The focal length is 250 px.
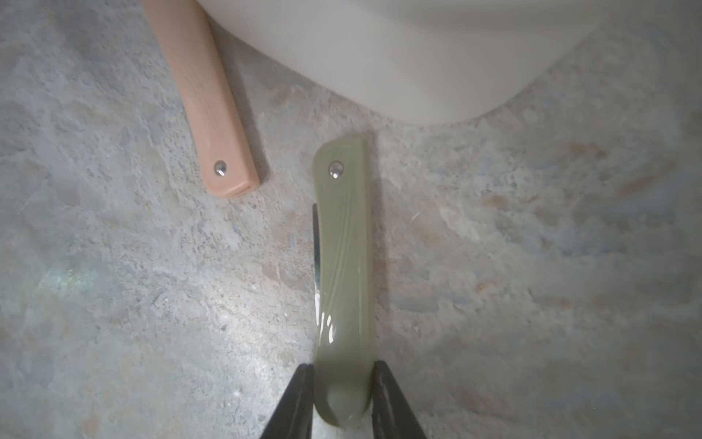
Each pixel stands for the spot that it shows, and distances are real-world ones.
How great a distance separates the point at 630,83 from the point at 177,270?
191 mm

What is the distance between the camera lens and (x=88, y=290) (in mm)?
123

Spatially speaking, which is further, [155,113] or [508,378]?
[155,113]

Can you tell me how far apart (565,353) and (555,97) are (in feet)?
0.285

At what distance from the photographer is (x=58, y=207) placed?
12.4 centimetres

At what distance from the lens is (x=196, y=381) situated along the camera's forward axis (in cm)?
11.3

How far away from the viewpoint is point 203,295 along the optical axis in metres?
0.111

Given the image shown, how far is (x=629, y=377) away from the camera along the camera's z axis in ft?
0.280

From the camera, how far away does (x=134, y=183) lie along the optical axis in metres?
0.117

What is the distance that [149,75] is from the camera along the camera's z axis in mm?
116

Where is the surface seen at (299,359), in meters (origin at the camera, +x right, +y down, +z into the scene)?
(-0.017, 0.050, 0.103)

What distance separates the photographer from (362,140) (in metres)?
0.091

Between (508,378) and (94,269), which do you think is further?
(94,269)

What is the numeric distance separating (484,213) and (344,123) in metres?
0.064

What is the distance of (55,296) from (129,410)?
67mm

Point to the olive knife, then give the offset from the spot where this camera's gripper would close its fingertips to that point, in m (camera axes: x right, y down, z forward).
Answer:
[344,266], offset (0.001, -0.039, -0.007)

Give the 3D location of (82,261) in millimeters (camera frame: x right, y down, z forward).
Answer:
(-129, 14, 123)
